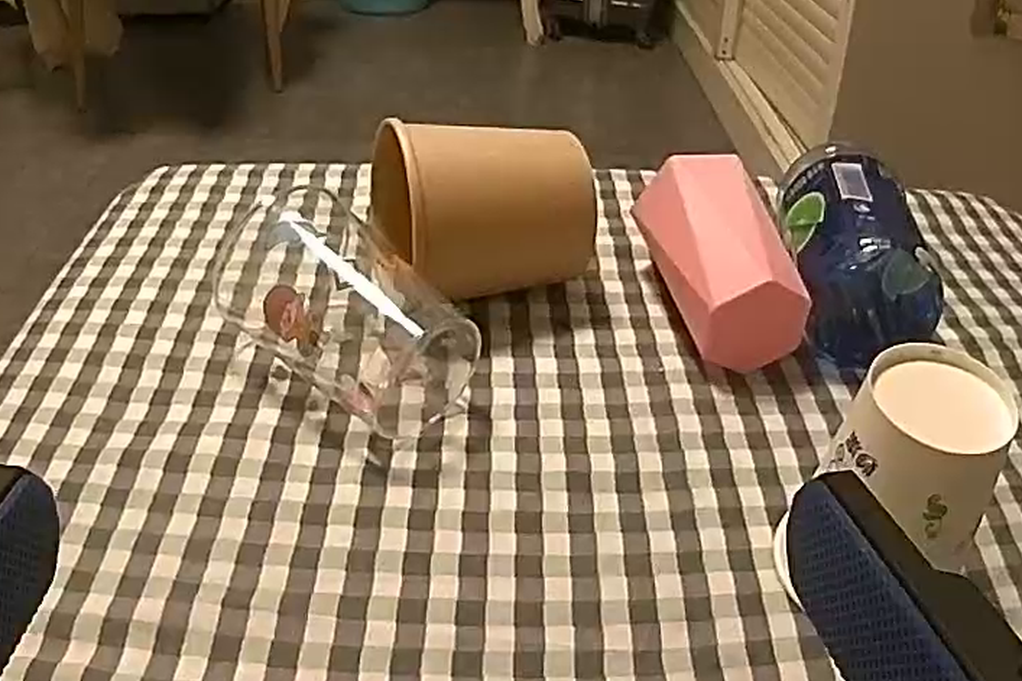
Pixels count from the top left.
the white paper cup @ <931, 418> is the destination; in depth from the camera, the blue bottle goes closer
Pushing the brown paper cup @ <490, 208> to the white paper cup @ <931, 418> moves it, in depth from the camera, closer
the on-screen vertical direction for getting the brown paper cup @ <490, 208> to the white paper cup @ <931, 418> is down
For the brown paper cup @ <490, 208> to get to the white paper cup @ <931, 418>, it must be dragged across the image to the right.
Left/right direction to push the blue bottle to the brown paper cup @ <490, 208>: left.
The brown paper cup @ <490, 208> is placed, relative to the pink box @ <714, 242>, to the left in this shot.
